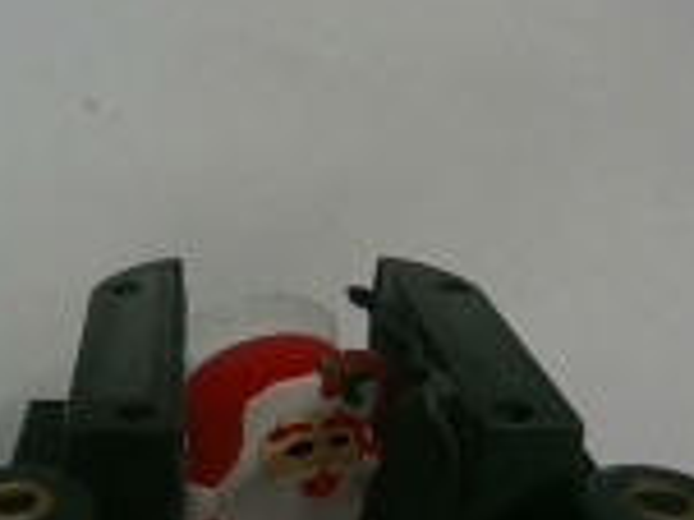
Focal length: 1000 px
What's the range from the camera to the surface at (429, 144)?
It's roughly 17.8cm from the lens.
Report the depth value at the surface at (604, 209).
About 17.8cm.
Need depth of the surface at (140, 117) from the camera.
16.9cm, roughly.
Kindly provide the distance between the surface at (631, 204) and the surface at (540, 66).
Just about 3.2cm.
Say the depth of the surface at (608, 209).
Roughly 17.8cm.
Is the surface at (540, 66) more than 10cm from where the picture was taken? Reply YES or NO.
YES
